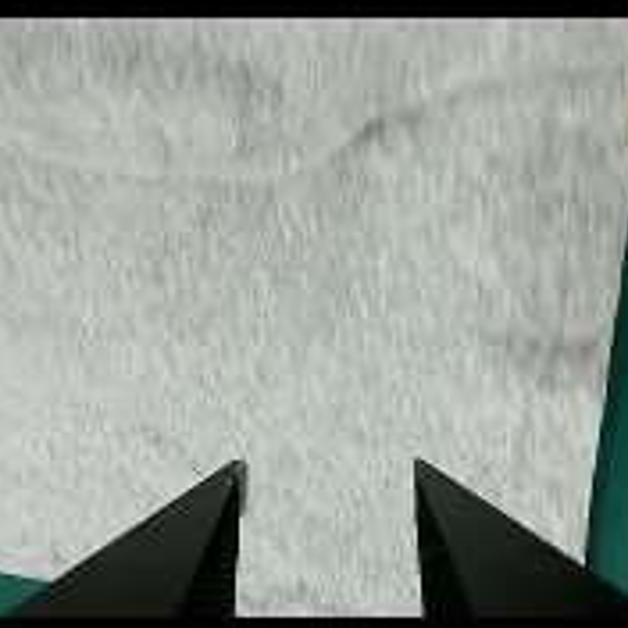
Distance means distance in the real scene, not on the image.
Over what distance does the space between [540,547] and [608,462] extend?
15.0 centimetres

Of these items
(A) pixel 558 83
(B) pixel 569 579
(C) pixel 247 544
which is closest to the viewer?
(B) pixel 569 579

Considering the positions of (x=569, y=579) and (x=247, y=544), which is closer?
(x=569, y=579)

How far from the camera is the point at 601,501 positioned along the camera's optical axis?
0.264 m

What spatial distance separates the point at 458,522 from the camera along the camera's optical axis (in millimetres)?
131

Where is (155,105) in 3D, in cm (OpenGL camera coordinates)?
(-4.5, 5.9, -23.4)

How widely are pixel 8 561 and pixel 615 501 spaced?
9.52 inches

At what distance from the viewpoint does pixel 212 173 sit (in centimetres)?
23.9

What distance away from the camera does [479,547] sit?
0.121 metres

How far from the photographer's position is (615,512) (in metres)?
0.265

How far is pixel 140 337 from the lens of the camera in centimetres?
27.0

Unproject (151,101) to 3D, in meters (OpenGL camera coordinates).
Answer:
(-0.046, 0.060, -0.234)

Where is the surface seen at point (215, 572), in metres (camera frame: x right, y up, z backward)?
(-0.017, -0.045, -0.140)

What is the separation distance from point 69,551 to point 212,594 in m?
0.210

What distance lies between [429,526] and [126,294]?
153mm

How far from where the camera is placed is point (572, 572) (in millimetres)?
112

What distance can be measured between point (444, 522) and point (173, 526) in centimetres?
4.4

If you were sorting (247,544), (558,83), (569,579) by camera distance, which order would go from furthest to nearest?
(247,544)
(558,83)
(569,579)

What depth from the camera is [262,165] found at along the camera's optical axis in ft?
0.770

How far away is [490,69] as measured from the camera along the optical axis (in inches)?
8.33

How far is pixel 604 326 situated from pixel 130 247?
0.143 m

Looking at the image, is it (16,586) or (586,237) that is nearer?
(586,237)

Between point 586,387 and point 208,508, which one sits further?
point 586,387
